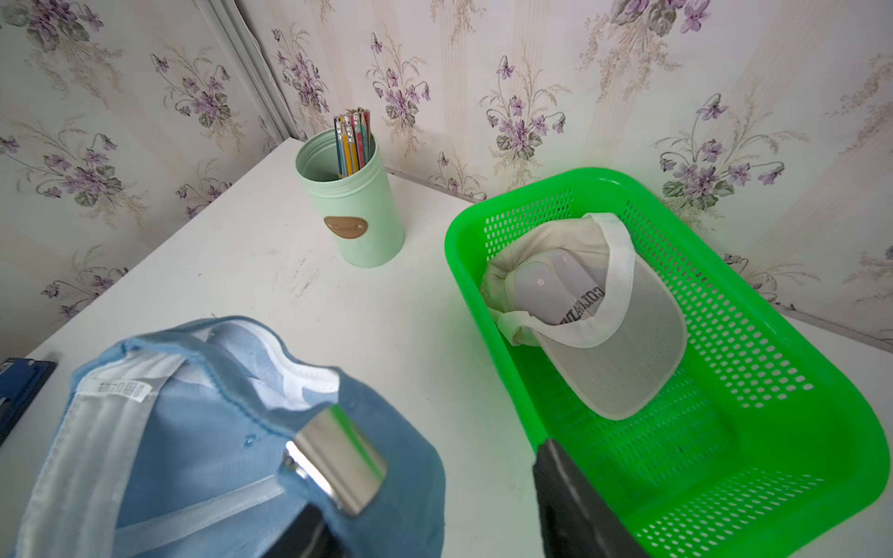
Query: If I drag the mint pencil cup seen at (352, 212) straight toward the beige cap seen at (595, 315), which way does it move in the image, right or left?
Result: Right
Query: Suppose the mint pencil cup seen at (352, 212) leans over sideways onto the beige cap seen at (595, 315). Which side of the mint pencil cup seen at (352, 212) should be propped, right or left, camera's view?
Result: Right
Query: Trimming the image upward from its lower edge, which of the mint pencil cup seen at (352, 212) or the beige cap seen at (595, 315) is the last to be trimmed off?
Result: The mint pencil cup
